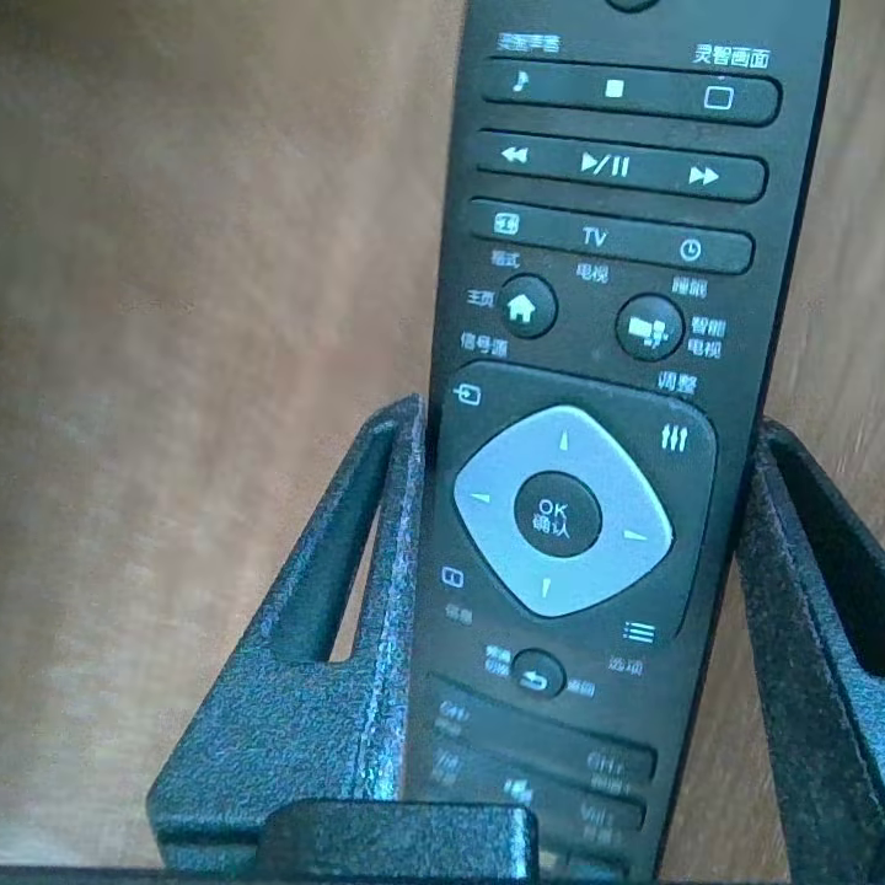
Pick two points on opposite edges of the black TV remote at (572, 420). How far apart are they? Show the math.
Physical size: about 4.8 cm
Opposite edges: (429, 398), (749, 447)
Size in the image = sqrt((749 - 429)^2 + (447 - 398)^2) = 324 px
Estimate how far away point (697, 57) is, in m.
0.103
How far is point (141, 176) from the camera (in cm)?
16.9
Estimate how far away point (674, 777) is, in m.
0.119
